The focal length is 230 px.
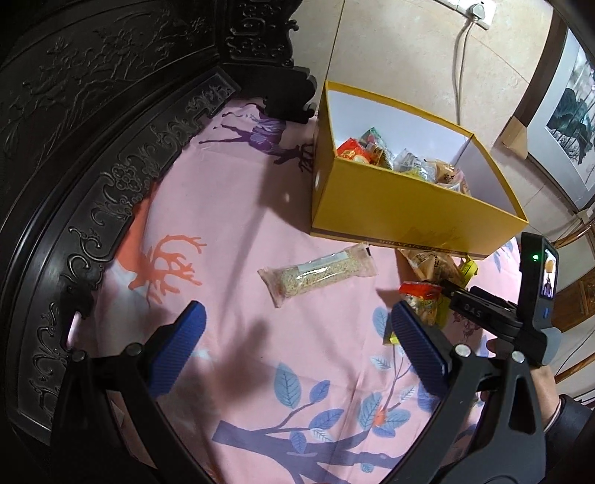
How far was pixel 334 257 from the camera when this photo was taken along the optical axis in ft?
0.799

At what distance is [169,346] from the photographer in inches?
2.80

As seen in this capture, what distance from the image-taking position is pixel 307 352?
0.676 feet

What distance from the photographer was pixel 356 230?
0.862 feet

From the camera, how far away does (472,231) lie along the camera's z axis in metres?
0.238

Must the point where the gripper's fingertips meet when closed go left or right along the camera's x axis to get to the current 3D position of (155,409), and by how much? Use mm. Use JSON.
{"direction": "left", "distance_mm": 39}

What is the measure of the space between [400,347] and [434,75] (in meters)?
0.515

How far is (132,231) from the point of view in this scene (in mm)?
241

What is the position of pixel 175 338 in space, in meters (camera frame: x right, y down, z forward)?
(-0.049, 0.041, 0.077)

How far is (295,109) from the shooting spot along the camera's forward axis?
0.406 metres

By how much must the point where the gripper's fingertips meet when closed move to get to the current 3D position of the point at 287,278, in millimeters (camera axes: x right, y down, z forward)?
(-9, 6, 94)

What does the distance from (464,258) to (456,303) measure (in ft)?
0.540

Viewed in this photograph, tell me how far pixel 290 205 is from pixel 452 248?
242 millimetres

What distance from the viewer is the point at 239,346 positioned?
0.653ft

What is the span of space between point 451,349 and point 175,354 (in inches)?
4.28

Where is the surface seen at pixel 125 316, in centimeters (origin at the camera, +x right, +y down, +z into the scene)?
(-18.5, 8.6, 18.5)

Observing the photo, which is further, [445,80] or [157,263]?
[445,80]

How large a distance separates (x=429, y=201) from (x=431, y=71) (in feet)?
1.209

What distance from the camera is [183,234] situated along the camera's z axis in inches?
9.72

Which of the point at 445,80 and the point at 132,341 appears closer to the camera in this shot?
the point at 132,341

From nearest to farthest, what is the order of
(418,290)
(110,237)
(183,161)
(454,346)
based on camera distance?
1. (454,346)
2. (110,237)
3. (418,290)
4. (183,161)

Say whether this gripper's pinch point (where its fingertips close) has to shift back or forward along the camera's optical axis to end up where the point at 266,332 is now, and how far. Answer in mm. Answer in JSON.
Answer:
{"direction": "forward", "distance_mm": 81}

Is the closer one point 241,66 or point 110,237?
point 110,237

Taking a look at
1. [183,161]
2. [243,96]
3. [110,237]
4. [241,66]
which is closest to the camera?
[110,237]

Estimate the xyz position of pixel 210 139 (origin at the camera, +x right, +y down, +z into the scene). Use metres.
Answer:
(-0.154, -0.173, 0.362)

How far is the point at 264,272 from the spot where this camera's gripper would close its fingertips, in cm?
11.9

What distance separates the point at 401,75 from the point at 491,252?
0.392 m
